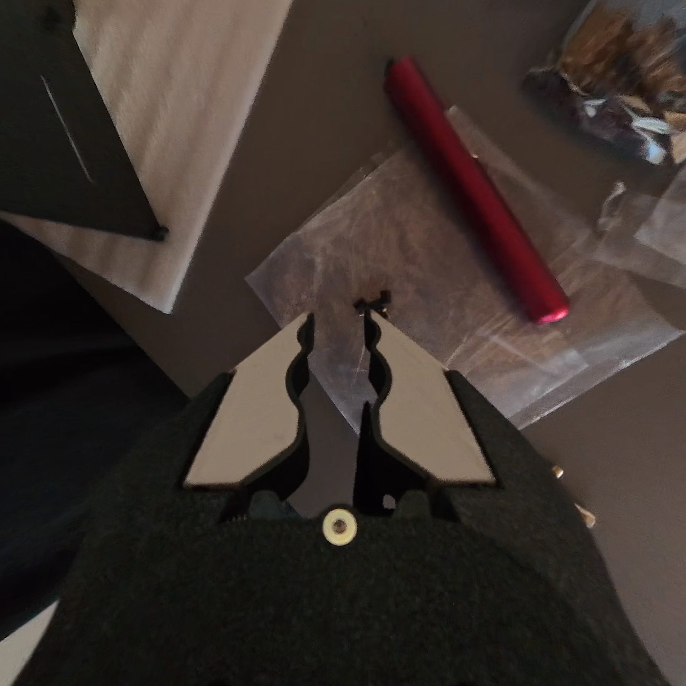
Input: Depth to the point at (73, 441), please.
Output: 200 millimeters.
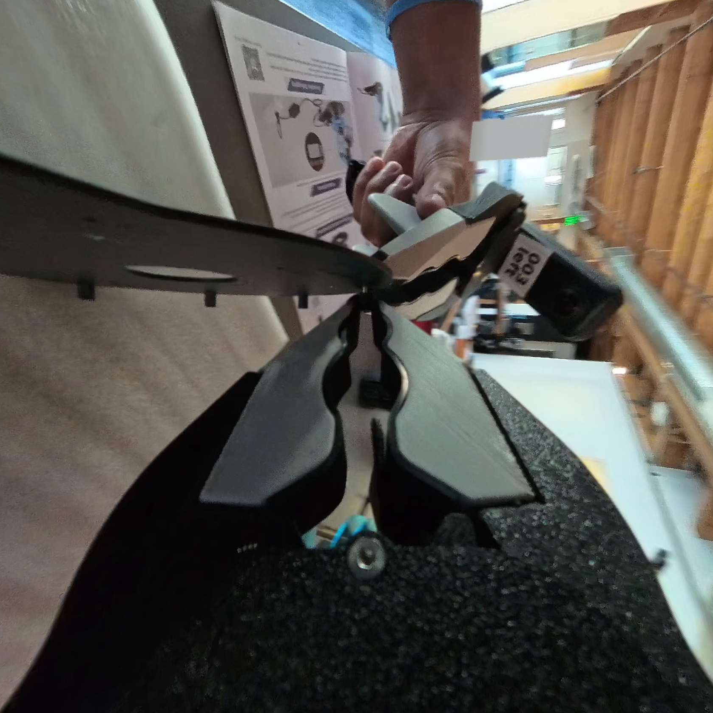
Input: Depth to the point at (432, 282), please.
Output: 203 millimeters.
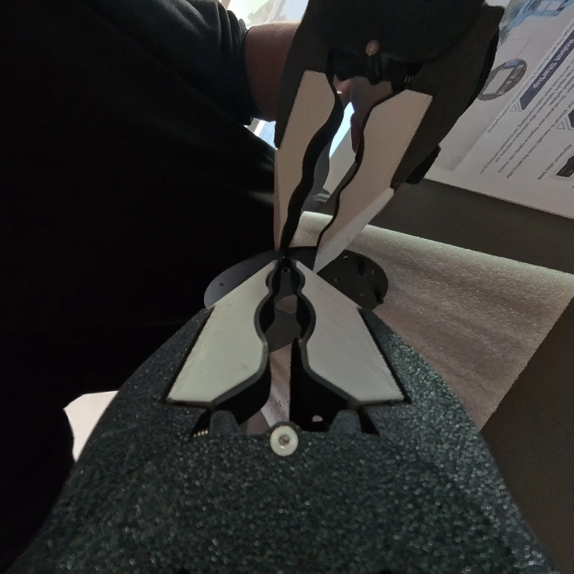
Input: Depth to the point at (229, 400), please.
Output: 65 millimeters.
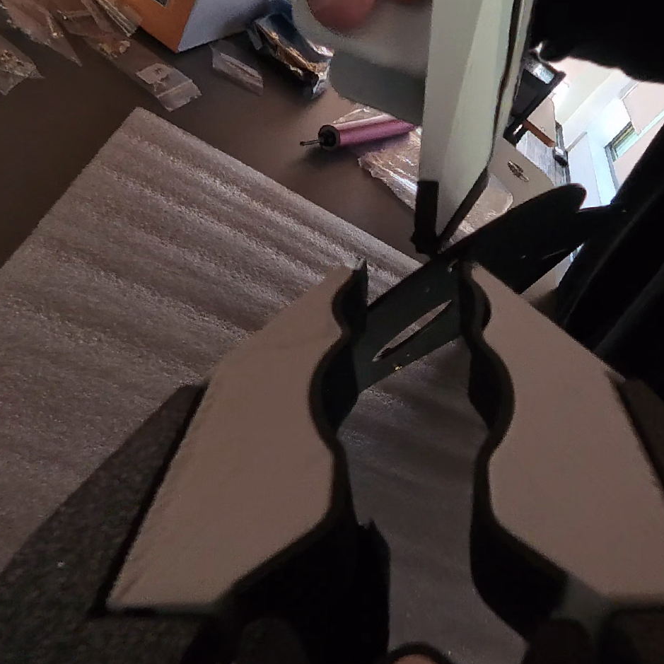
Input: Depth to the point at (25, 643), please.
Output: 65 millimeters.
